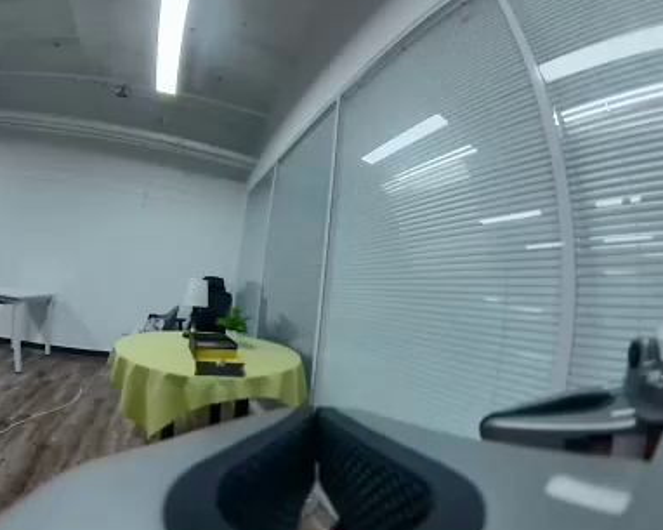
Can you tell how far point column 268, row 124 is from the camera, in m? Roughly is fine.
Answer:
Roughly 3.17 metres.
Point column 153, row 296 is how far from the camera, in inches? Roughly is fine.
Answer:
Somewhere near 115 inches.
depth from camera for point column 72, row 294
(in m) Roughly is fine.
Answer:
Approximately 2.36 metres.
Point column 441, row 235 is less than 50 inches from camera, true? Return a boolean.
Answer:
True
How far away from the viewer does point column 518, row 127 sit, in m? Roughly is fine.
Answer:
Its depth is about 0.68 metres.
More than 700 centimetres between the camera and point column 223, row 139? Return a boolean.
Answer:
False
